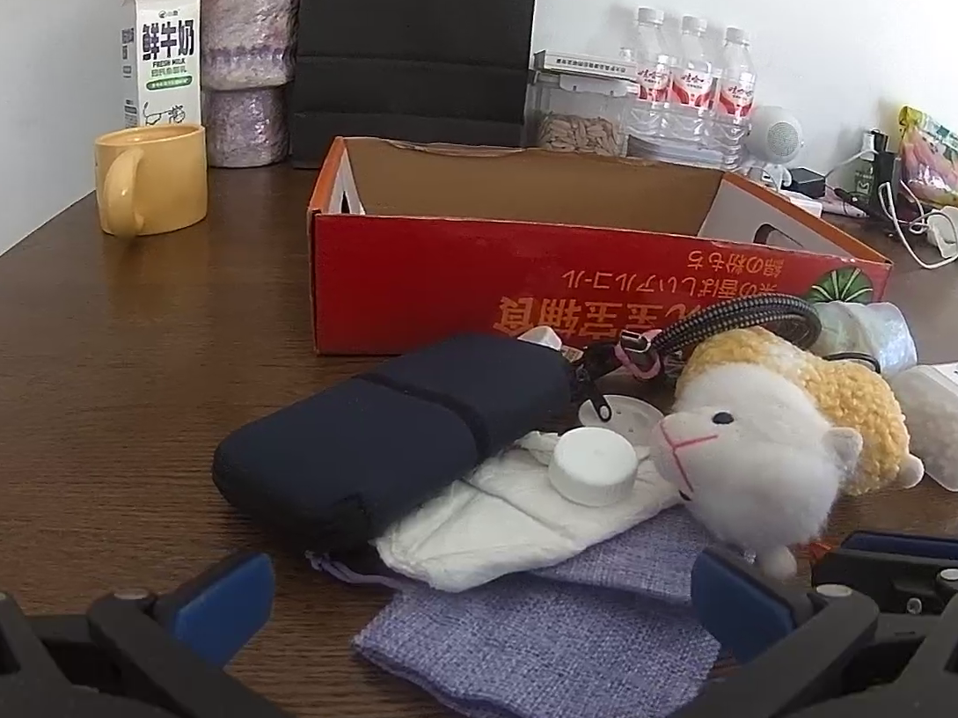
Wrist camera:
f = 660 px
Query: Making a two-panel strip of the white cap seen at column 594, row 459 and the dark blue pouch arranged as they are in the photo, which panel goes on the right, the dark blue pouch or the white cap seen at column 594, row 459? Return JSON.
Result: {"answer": "the white cap"}
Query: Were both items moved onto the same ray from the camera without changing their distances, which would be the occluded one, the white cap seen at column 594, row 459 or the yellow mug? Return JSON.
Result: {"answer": "the yellow mug"}
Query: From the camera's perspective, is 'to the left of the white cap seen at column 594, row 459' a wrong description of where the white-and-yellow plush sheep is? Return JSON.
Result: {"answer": "yes"}
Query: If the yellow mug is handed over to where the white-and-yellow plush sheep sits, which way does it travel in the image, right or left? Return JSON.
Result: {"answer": "right"}
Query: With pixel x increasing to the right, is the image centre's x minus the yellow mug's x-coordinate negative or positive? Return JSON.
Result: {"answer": "positive"}
